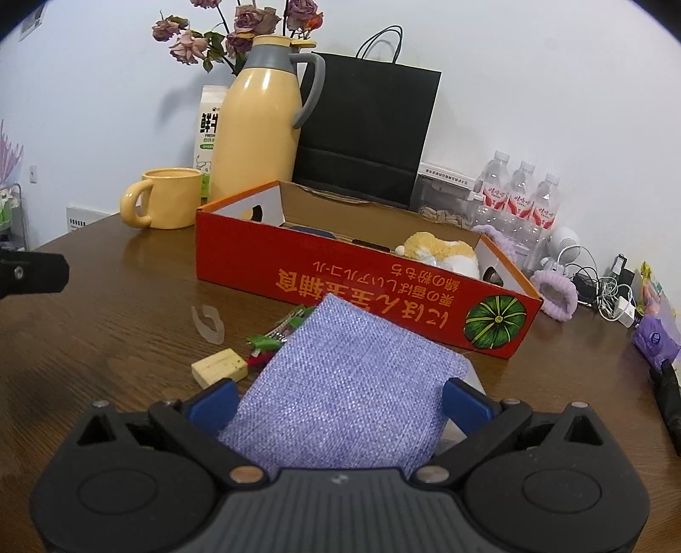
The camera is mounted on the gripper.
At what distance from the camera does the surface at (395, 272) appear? 25 cm
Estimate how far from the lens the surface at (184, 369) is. 19 cm
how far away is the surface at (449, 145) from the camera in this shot 57 cm
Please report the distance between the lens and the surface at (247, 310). 26 cm
